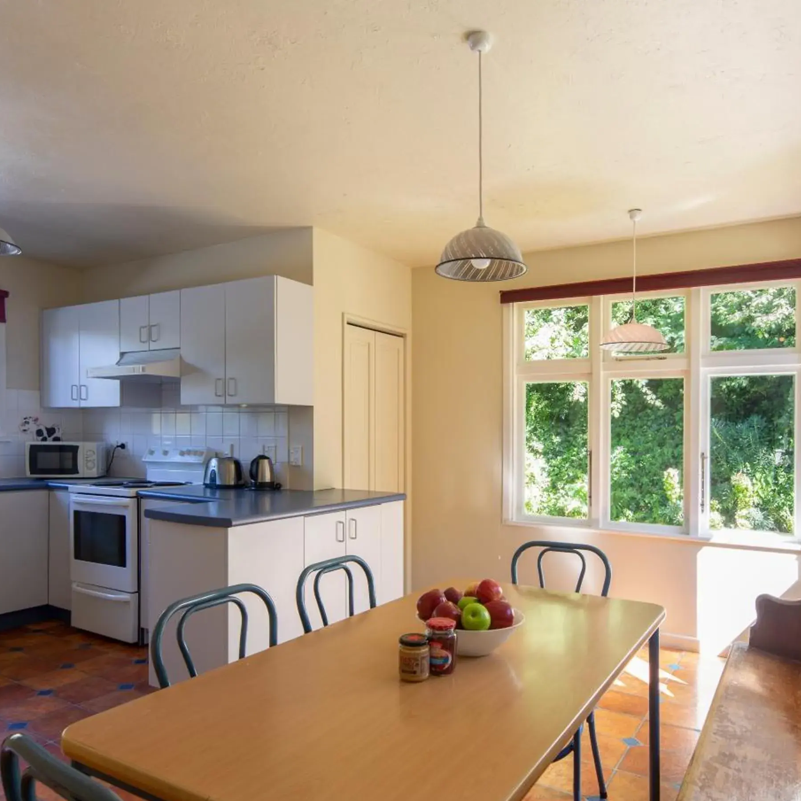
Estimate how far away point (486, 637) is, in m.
1.59
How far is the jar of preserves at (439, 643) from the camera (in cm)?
149.3
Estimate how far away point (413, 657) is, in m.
1.45
